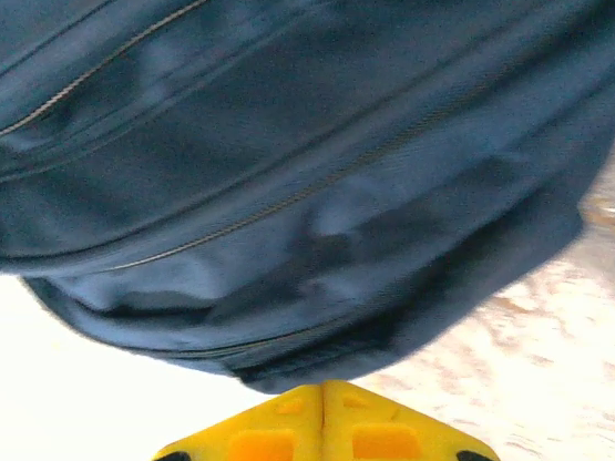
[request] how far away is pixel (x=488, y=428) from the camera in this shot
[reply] 210 millimetres
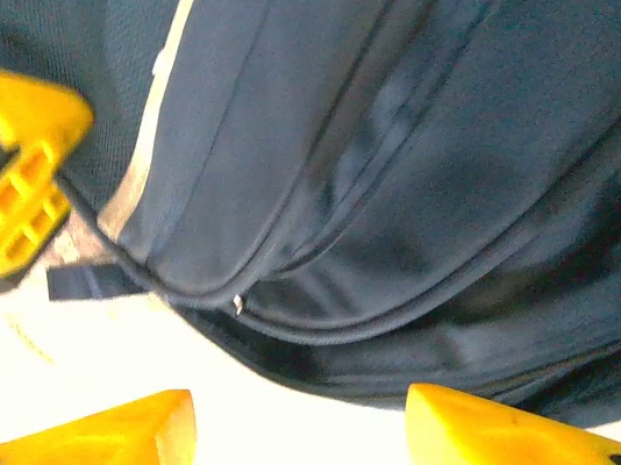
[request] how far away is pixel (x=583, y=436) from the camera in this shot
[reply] 70 millimetres
